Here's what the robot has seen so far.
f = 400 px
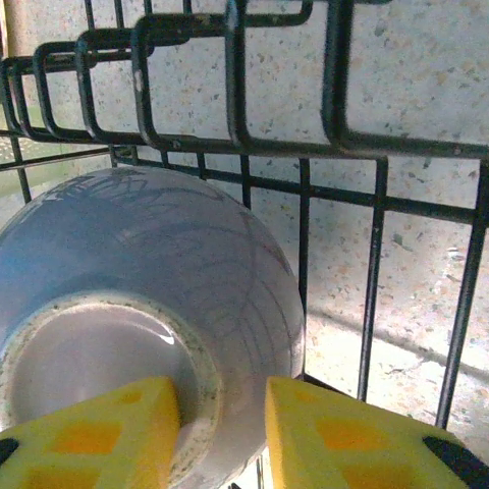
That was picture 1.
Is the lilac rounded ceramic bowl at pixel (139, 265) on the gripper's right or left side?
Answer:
left
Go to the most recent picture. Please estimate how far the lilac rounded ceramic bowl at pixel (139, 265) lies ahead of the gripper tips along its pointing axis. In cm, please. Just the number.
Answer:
0.9
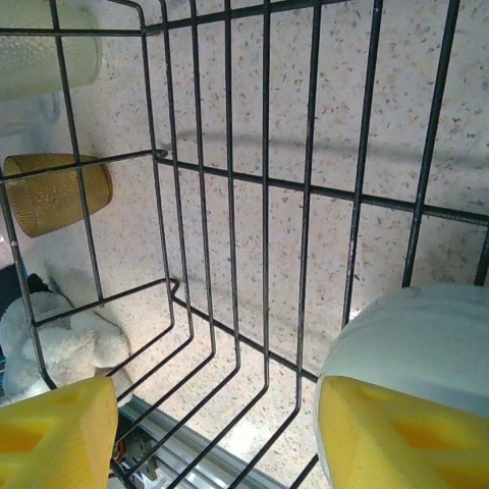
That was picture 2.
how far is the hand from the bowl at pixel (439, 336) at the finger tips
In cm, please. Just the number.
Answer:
8.1
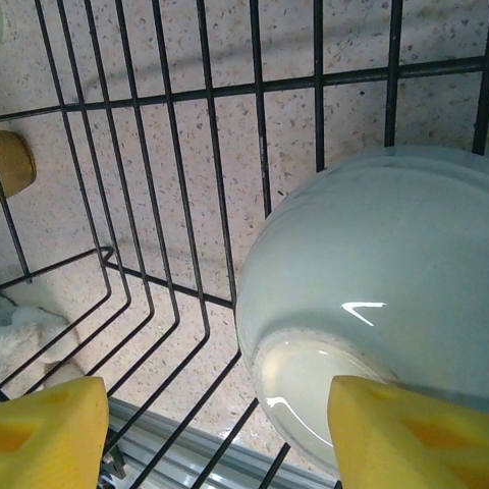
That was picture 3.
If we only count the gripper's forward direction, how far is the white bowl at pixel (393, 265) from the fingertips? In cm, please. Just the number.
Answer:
0.6
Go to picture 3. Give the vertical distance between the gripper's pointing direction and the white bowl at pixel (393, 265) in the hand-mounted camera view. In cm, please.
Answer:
up by 3.2
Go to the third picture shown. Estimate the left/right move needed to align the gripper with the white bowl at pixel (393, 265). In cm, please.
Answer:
right by 3.7
